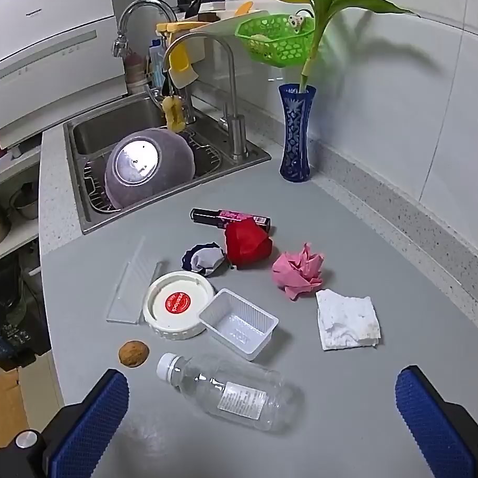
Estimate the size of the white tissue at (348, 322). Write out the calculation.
True size: about 6.0 cm
Endpoints: (346, 297), (351, 347)
Size in pixels = sqrt((351 - 346)^2 + (347 - 297)^2) = 50 px
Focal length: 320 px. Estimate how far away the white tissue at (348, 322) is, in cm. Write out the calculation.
Depth = focal length * true size / size in pixels = 320 * 6.0 / 50 = 38.4 cm
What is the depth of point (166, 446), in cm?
29.4
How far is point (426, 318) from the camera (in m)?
0.381
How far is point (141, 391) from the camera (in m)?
0.333
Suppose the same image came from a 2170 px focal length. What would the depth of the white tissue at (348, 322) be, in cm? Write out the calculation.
Depth = focal length * true size / size in pixels = 2170 * 6.0 / 50 = 260.4 cm
